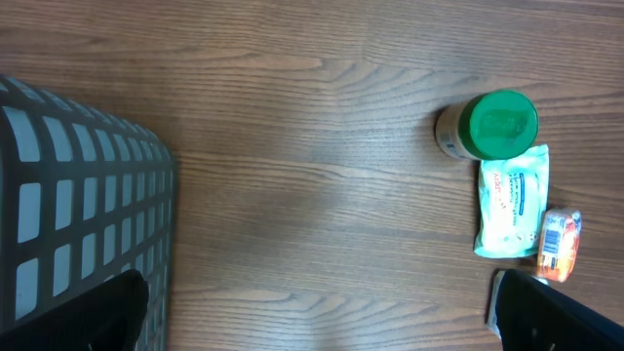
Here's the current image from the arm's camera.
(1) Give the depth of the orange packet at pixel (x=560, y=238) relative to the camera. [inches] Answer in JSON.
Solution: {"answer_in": 13.7}
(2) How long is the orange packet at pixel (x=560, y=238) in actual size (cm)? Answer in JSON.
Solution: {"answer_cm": 8.2}
